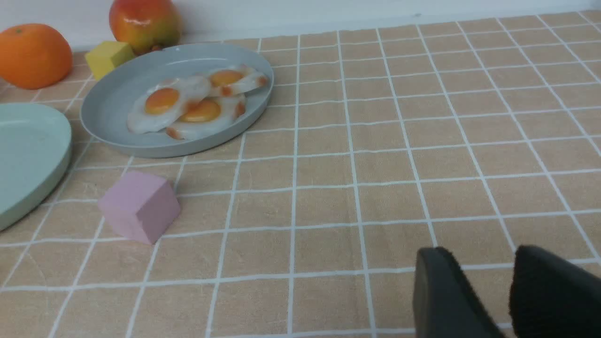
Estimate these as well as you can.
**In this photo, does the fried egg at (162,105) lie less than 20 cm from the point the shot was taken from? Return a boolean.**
false

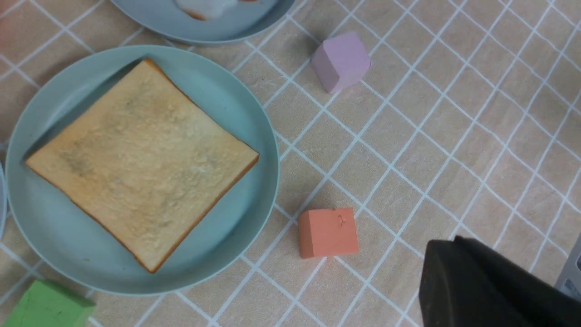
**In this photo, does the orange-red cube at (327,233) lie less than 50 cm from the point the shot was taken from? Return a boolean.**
true

